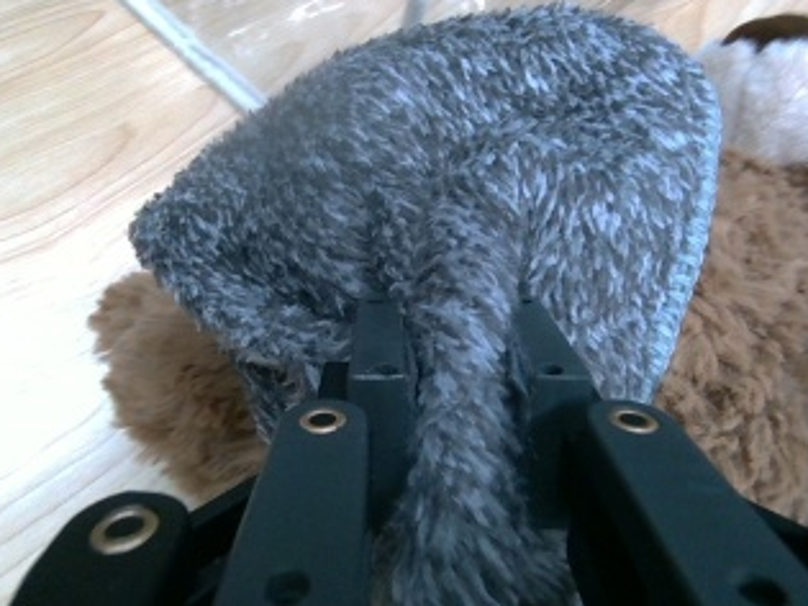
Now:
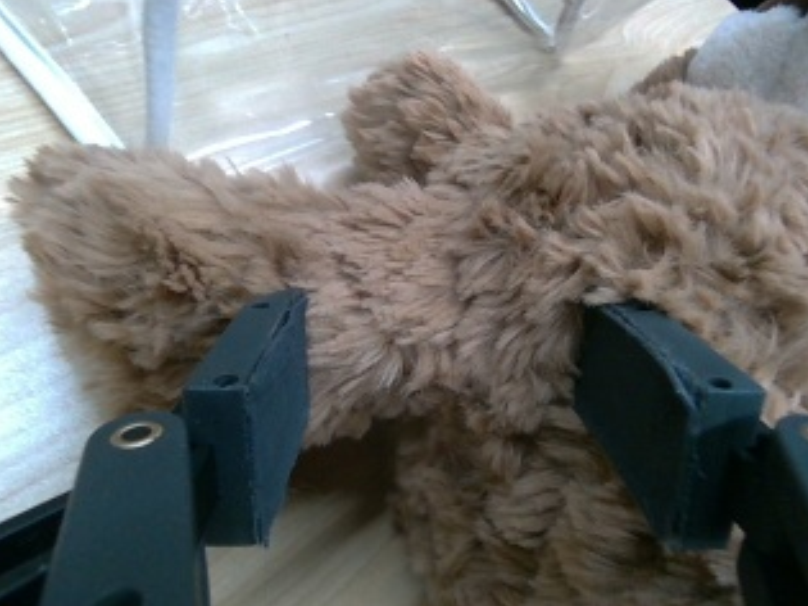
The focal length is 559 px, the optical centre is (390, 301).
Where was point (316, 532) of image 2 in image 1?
hidden
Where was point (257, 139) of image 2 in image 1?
hidden
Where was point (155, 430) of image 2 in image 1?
on the gripper
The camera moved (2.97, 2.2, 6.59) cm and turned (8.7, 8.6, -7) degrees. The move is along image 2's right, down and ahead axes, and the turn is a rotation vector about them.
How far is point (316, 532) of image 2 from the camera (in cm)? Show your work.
Same point in image 1: hidden, so can't triangulate
Estimated depth ≈ 14.9 cm
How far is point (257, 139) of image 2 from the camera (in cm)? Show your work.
Same point in image 1: hidden, so can't triangulate
Estimated depth ≈ 20.4 cm
